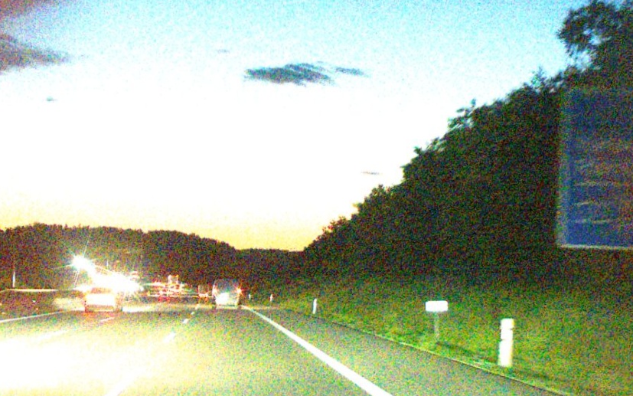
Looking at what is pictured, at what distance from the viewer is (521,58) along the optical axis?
24969 millimetres

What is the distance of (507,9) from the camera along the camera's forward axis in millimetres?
24889

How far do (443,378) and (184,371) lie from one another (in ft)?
15.3

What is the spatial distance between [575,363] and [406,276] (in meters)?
48.8

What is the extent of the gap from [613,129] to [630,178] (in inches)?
38.8

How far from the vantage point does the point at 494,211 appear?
46177 mm

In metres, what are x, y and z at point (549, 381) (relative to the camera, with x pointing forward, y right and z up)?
(21.35, 4.01, -3.01)

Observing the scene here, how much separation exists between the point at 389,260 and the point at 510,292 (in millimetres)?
29150

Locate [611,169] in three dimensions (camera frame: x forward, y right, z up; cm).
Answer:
(2474, 581, 51)

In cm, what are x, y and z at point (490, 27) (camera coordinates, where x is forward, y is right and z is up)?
(2477, 340, 317)

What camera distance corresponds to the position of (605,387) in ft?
68.2

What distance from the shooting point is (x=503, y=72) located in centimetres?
2500

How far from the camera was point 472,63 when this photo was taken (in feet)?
81.9

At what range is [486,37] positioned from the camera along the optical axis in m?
25.0

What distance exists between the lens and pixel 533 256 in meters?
43.8

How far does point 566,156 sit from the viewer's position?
24777 millimetres
